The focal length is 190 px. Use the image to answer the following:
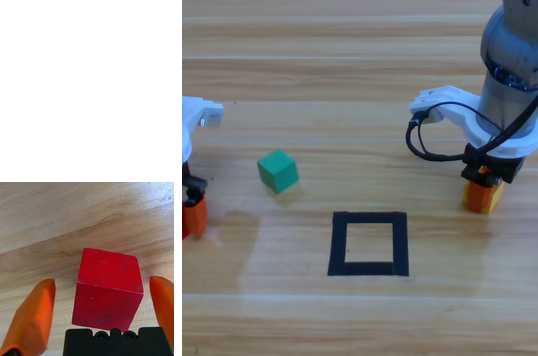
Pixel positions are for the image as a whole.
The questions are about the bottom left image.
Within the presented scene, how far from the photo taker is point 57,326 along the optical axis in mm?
202

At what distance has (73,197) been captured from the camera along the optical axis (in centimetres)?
12.0

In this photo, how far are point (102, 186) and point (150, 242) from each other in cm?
5.1

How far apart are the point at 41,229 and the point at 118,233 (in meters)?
0.05

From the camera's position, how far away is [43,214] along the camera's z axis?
12.8 centimetres

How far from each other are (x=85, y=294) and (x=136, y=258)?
4.8 centimetres

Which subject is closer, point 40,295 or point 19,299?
point 40,295

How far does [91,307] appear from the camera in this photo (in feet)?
0.40

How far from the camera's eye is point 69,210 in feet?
0.41

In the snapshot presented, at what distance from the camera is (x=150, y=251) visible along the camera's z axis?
0.14 meters

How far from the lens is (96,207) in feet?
0.40

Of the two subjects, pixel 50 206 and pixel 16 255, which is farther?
pixel 16 255

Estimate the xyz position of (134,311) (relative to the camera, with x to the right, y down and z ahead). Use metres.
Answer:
(0.030, 0.027, 0.119)

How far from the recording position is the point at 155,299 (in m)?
0.14

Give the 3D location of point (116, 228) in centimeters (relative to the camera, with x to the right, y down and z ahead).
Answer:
(2.0, -2.7, 12.9)

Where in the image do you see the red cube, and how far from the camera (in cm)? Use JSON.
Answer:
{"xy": [107, 289], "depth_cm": 11.1}

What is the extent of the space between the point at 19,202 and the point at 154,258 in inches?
4.04

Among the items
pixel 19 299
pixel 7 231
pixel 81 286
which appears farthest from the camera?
pixel 19 299
